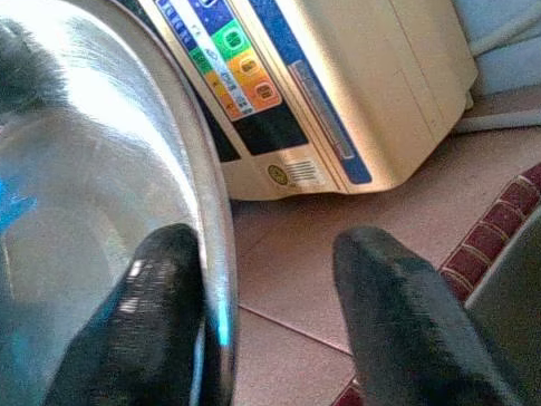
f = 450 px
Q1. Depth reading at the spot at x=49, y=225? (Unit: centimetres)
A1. Around 14.5 centimetres.

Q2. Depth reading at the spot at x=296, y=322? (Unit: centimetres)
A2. Around 25.7 centimetres.

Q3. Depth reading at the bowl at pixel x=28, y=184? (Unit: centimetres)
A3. Around 15.1 centimetres.

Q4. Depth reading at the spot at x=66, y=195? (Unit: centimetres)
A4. Around 14.4 centimetres.

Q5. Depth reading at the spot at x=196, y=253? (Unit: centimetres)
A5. Around 7.9 centimetres.

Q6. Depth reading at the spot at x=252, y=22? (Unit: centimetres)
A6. Around 26.6 centimetres.

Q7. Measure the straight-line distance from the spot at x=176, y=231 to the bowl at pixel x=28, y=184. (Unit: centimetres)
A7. Around 9.6 centimetres.

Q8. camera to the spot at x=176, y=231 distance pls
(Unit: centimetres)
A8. Around 8.3 centimetres.

